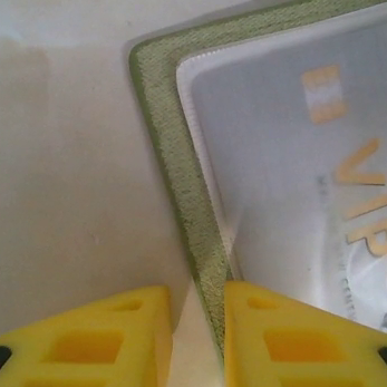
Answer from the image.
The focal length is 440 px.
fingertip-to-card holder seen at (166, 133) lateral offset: Left: 0.006 m.
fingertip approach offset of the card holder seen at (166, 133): 0.013 m.
